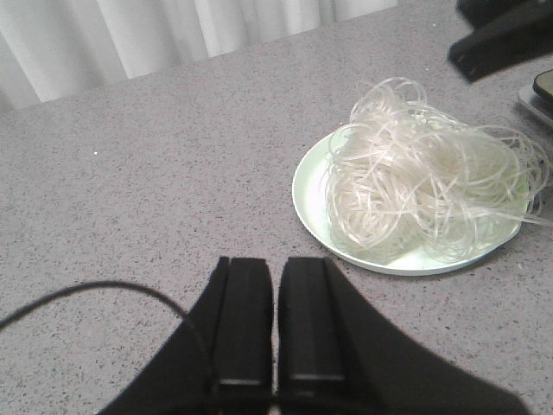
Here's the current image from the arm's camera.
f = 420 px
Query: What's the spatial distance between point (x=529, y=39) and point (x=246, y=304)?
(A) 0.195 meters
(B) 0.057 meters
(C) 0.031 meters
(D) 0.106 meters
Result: (A)
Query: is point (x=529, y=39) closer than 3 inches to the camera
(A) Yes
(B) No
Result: (B)
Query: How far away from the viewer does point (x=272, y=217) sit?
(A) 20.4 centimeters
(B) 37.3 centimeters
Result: (B)
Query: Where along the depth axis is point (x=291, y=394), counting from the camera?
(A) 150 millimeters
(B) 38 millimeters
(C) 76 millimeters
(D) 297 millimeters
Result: (C)
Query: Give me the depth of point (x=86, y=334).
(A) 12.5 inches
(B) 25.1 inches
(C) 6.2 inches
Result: (A)
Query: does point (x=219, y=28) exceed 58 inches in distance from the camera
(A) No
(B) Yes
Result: (A)
